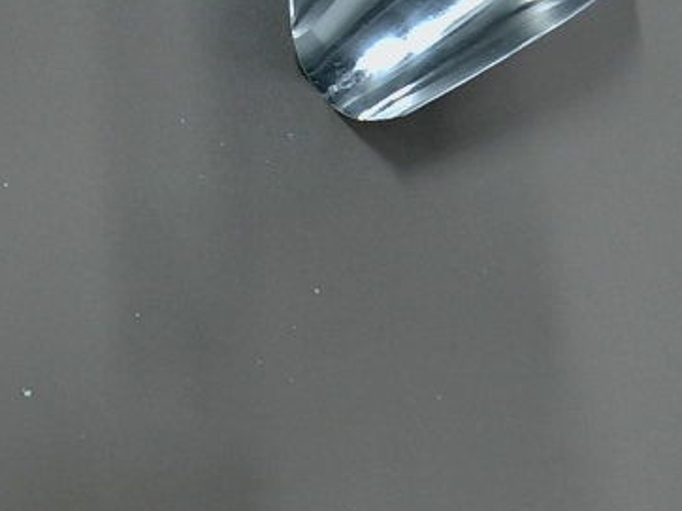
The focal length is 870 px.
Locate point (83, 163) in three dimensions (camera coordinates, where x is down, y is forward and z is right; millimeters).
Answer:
(-37, 342, -102)

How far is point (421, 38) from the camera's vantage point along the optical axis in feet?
1.085

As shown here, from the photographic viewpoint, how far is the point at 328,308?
33.4 centimetres

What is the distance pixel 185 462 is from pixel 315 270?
0.088 metres

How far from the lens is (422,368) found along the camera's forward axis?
13.02 inches

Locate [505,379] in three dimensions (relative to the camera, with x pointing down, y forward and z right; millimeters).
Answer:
(47, 330, 62)

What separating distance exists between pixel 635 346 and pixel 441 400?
76mm

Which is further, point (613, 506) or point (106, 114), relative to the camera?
point (106, 114)

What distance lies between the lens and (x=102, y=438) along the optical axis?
32.6cm

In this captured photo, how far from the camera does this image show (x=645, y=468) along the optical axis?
0.326 metres

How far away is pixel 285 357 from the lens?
1.086 ft

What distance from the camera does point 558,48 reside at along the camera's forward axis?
1.146ft

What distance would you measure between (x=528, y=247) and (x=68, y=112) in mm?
189

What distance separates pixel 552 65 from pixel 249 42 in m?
0.120

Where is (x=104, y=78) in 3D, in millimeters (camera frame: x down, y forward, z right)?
(-71, 347, -95)

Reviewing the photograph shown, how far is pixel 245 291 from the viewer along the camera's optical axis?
0.335 m

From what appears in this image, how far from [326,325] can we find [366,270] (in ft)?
0.085

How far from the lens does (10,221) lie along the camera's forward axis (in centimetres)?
33.8

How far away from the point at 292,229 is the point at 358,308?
40mm
